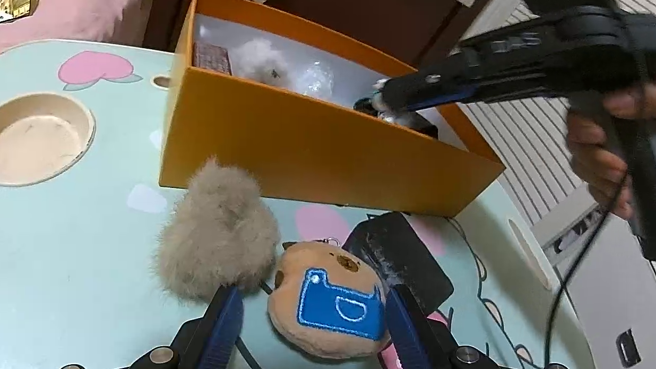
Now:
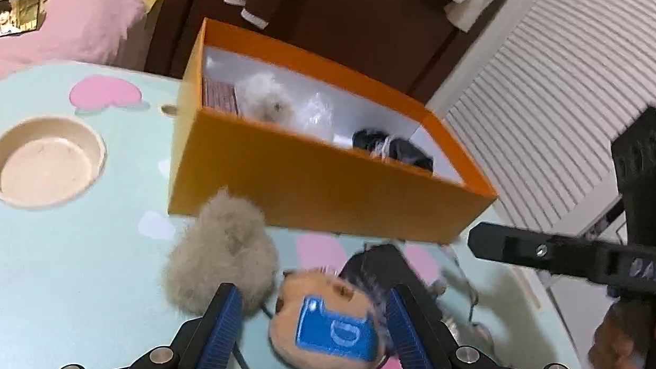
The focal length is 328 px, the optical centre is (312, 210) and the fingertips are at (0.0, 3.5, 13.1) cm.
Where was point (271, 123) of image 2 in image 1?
[266, 85]
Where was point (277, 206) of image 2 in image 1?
[274, 174]
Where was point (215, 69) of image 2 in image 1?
[209, 37]
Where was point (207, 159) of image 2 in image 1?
[198, 123]
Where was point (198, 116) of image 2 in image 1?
[187, 76]
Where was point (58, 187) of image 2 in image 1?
[45, 164]
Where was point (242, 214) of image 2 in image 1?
[235, 185]
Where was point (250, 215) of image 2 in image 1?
[244, 185]
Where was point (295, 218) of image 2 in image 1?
[294, 187]
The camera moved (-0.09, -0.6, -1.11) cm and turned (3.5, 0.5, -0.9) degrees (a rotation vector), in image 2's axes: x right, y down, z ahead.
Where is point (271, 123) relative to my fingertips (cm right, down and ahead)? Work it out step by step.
Same point in image 1: (266, 85)
Lens distortion: too large to triangulate
Estimated depth ~ 25.1 cm
Right of the camera ~ -3.2 cm
Down from the camera ~ -6.9 cm
Offset = (right, down, depth) - fingertips = (-3.2, -6.9, 25.1) - (0.0, 3.5, 13.1) = (-3.2, -10.4, 12.0) cm
Between the fingers? no
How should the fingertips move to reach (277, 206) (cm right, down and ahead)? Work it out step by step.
Same point in image 1: (274, 174)
Lens distortion: small
Without the rotation = (274, 174) rotated by (-3.5, -0.5, 0.9) degrees = (272, 194)
Disparity in y = 194 - 206 = -12 px
Pixels from centre = 194 - 210 = -16 px
Depth = (focal length * move down - pixels from centre * move ahead) / disparity = (328 * (-0.6) - (-16) * (-1.11)) / (-12) = (-196.8 - 17.76) / (-12) = -214.56 / (-12) = 17.9 cm
Right of the camera = (x - centre x) * depth / focal length = (277 - 312) * 17.9 / 328 = -1.9 cm
Down from the camera = (y - centre y) * depth / focal length = (206 - 210) * 17.9 / 328 = -0.2 cm
Offset = (right, down, depth) - fingertips = (-1.9, -0.2, 17.9) - (0.0, 3.5, 13.1) = (-1.9, -3.7, 4.8) cm
Between the fingers? no
